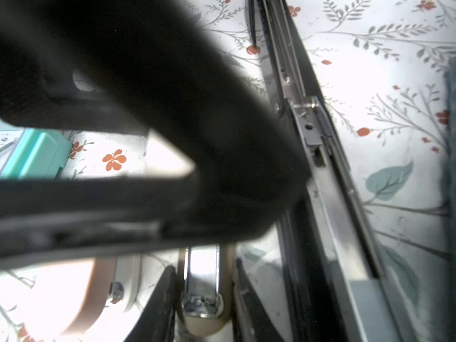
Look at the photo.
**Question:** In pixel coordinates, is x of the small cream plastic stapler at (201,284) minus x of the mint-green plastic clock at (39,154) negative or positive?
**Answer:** positive

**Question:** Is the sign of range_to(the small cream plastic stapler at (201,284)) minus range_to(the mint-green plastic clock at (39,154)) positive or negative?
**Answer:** negative

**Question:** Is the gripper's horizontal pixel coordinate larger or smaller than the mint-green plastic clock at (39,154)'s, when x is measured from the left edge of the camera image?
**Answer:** larger

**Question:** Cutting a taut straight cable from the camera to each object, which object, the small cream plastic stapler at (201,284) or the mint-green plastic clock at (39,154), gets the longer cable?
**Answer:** the mint-green plastic clock

